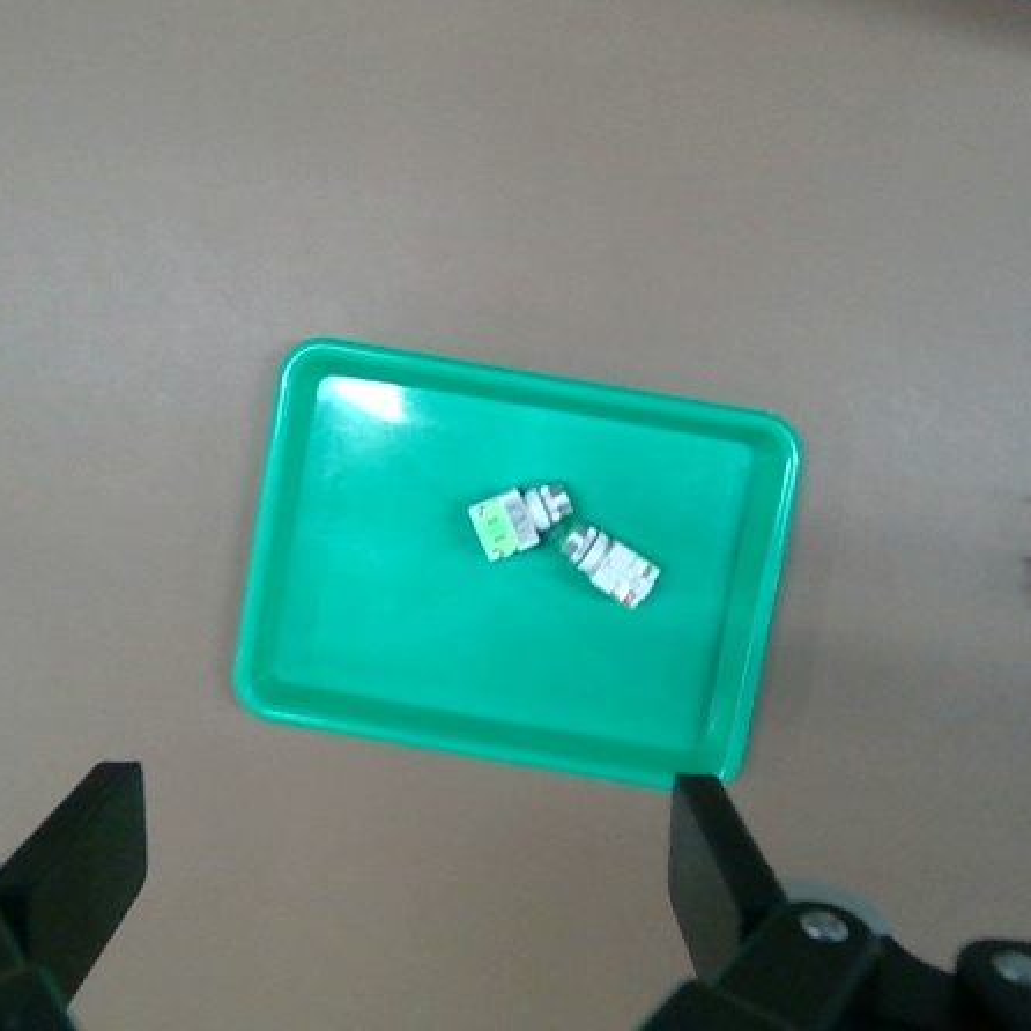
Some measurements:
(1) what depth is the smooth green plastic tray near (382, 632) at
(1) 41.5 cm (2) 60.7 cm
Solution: (2)
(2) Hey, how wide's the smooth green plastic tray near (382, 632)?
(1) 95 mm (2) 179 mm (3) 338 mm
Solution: (3)
